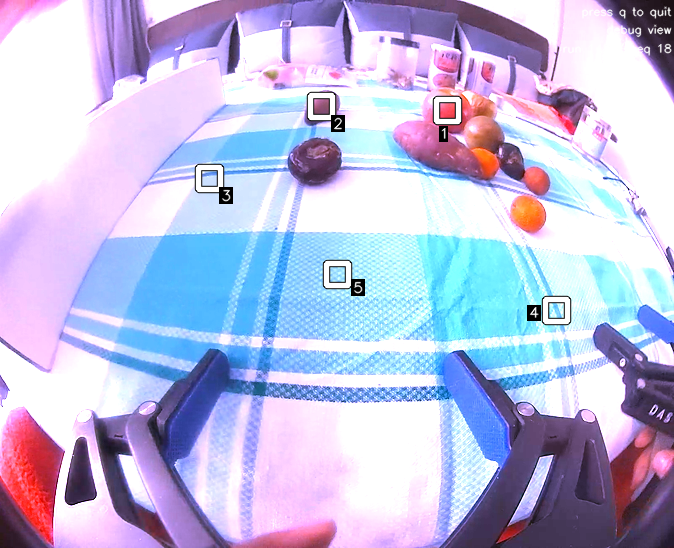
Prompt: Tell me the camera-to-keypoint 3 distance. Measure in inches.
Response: 8 inches

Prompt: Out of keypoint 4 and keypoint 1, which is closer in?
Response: keypoint 4

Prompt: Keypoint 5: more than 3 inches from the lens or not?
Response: yes

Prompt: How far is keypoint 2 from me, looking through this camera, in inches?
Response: 10 inches

